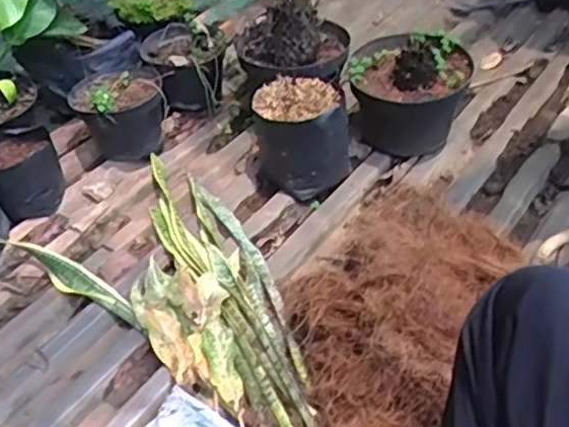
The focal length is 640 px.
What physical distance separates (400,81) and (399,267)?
1.581 ft

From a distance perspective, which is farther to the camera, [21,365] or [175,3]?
[175,3]

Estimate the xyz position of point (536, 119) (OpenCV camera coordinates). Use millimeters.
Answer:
(493, -185, 1275)

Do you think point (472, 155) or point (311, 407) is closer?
point (311, 407)

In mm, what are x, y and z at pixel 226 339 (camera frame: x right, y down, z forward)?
(-78, 169, 867)

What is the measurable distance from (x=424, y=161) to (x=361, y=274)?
42.3 centimetres

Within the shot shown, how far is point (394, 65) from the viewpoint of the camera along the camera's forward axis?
113.0cm

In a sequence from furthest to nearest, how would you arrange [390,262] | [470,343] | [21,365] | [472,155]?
1. [472,155]
2. [21,365]
3. [390,262]
4. [470,343]

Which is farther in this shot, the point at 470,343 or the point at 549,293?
the point at 470,343

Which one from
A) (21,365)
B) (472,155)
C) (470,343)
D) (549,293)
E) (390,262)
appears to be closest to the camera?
(549,293)

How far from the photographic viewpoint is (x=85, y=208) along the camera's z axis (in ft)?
3.688

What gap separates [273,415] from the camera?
0.794 meters

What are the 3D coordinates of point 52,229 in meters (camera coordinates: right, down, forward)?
(-0.397, 0.028, 1.089)

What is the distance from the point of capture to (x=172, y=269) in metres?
0.997

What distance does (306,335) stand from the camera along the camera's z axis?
0.799m

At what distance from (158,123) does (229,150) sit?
0.156m

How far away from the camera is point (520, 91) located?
1389 mm

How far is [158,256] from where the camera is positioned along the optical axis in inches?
39.37

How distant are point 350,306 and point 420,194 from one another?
24.4cm

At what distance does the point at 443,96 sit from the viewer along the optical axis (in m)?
1.083

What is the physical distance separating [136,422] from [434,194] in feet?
1.692

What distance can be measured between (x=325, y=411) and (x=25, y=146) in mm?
679

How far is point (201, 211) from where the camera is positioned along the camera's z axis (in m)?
1.049
